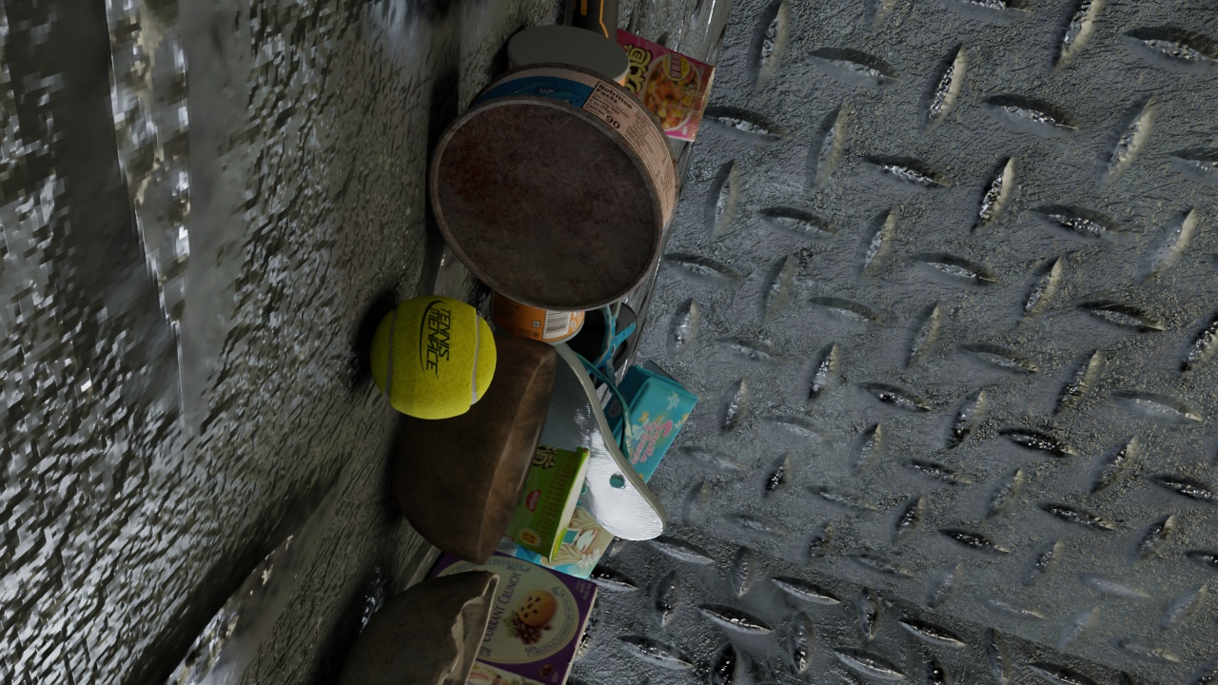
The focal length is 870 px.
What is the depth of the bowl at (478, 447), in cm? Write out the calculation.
Opposite edges: (503, 334), (432, 545)
True size across the line of sight: about 15.7 cm
Size in the image = sqrt((503 - 432)^2 + (545 - 334)^2) = 223 px
Distance from the camera = focal length * true size / size in the image = 870 * 15.7 / 223 = 61.3 cm
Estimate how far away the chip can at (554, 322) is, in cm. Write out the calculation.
Opposite edges: (568, 25), (552, 343)
True size across the line of sight: about 22.0 cm
Size in the image = sqrt((568 - 552)^2 + (343 - 25)^2) = 318 px
Distance from the camera = focal length * true size / size in the image = 870 * 22.0 / 318 = 60.2 cm
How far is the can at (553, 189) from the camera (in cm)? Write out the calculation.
Opposite edges: (430, 187), (678, 187)
True size across the line of sight: about 13.5 cm
Size in the image = 678 - 430 = 248 px
Distance from the camera = focal length * true size / size in the image = 870 * 13.5 / 248 = 47.4 cm
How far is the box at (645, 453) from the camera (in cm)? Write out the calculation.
Opposite edges: (681, 384), (544, 567)
True size across the line of sight: about 23.6 cm
Size in the image = sqrt((681 - 544)^2 + (567 - 384)^2) = 229 px
Distance from the camera = focal length * true size / size in the image = 870 * 23.6 / 229 = 89.7 cm
